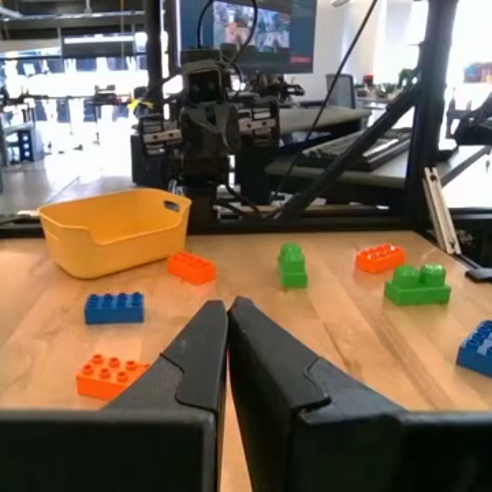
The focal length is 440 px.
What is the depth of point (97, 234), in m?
0.705
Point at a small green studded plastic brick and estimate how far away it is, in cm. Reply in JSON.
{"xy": [417, 287], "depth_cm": 50.0}
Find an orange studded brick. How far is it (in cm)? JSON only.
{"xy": [380, 258], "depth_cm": 58.8}
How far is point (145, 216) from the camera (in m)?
0.734
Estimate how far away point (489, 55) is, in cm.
364.8
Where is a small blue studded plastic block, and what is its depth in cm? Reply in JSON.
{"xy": [487, 350], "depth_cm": 37.5}
